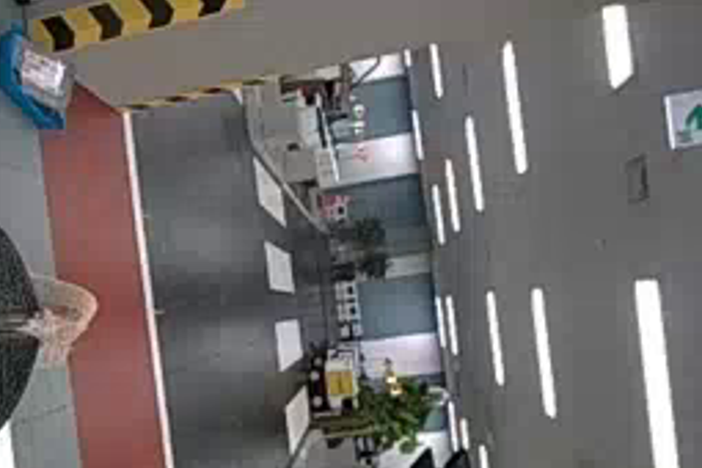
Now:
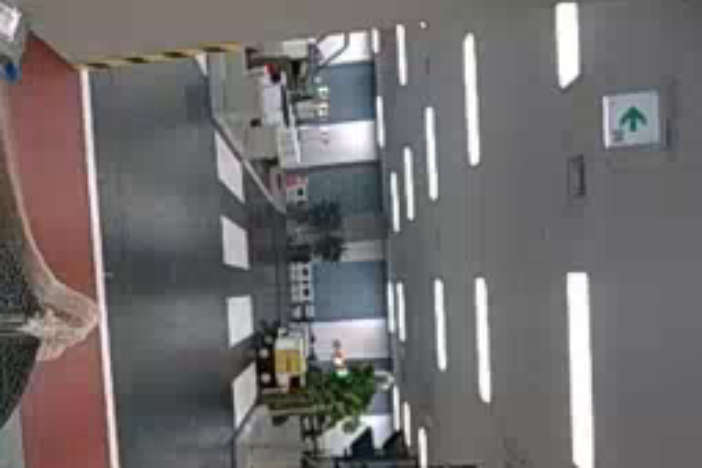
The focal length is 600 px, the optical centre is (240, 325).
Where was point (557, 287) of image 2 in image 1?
[624, 294]
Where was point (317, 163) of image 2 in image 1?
[357, 181]
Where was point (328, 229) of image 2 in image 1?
[372, 246]
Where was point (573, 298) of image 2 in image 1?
[643, 304]
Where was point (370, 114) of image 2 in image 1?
[407, 128]
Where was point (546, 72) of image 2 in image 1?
[595, 77]
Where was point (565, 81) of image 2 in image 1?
[617, 83]
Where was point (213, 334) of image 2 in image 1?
[263, 360]
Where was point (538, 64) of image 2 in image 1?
[585, 69]
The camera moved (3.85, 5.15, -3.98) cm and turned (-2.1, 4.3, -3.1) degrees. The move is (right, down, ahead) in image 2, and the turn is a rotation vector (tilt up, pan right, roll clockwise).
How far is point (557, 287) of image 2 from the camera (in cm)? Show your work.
Match in image 1: (624, 294)
Lens distortion: small
With the camera's turn undone = (624, 294) rotated by (2.1, -4.3, 3.1) degrees = (566, 293)
Disparity in x = 566 − 557 = 9 px, too small to triangulate
Estimated depth ≈ 406.4 cm
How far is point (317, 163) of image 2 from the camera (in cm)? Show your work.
Match in image 1: (357, 181)
Lens distortion: small
With the camera's turn undone = (357, 181) rotated by (2.1, -4.3, 3.1) degrees = (320, 165)
Disparity in x = 320 − 317 = 3 px, too small to triangulate
Estimated depth ≈ 1237.0 cm
